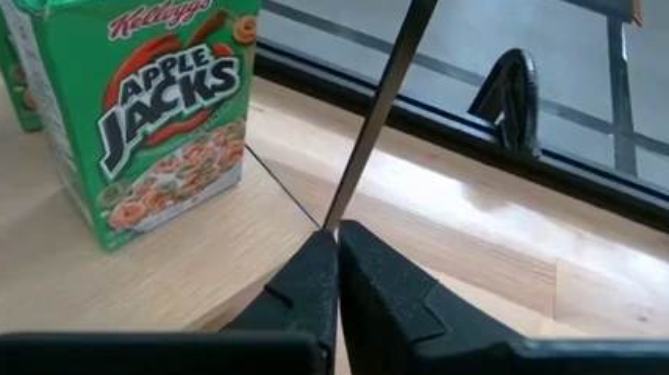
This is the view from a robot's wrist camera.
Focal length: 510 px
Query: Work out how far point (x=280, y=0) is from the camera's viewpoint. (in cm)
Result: Roughly 182.1 cm.
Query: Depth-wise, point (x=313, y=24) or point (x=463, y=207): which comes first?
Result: Point (x=463, y=207).
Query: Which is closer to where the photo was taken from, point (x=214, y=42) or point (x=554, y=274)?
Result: Point (x=214, y=42).
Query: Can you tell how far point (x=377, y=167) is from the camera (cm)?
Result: Roughly 33.3 cm.
